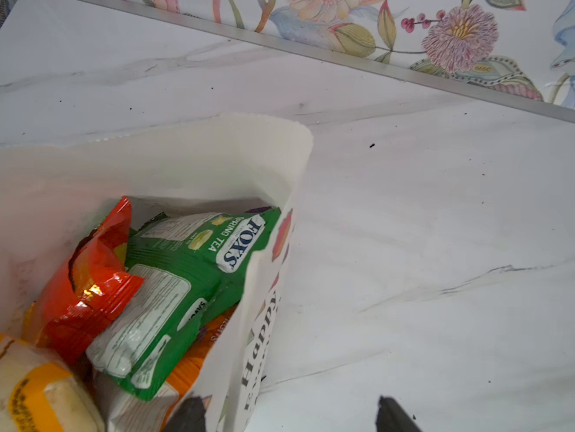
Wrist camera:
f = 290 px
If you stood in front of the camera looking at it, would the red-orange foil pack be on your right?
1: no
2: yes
2
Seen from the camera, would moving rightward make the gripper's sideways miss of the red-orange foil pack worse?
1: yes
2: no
1
